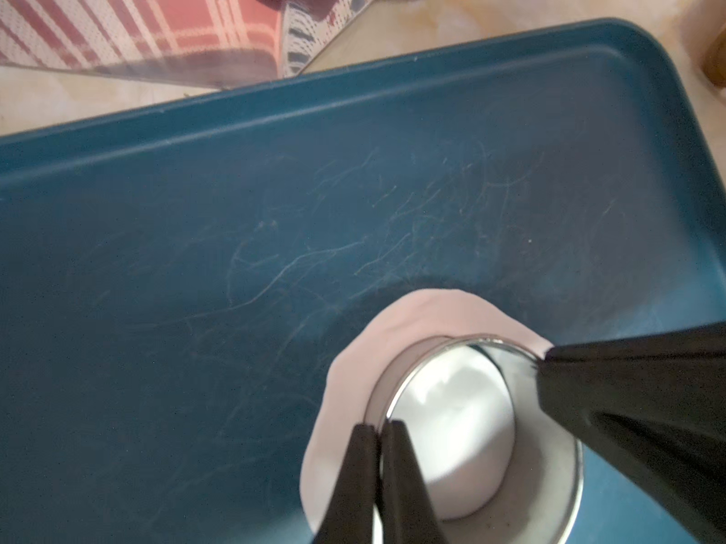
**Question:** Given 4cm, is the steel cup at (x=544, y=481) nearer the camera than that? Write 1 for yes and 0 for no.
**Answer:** 0

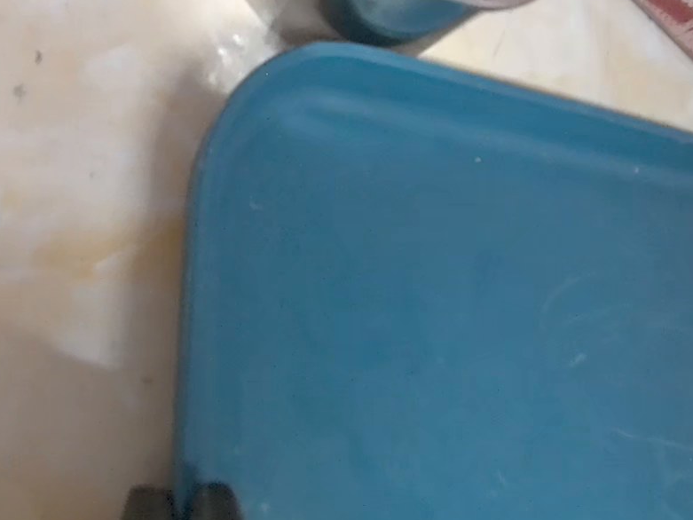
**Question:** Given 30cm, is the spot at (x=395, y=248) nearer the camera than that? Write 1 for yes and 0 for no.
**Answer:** 1

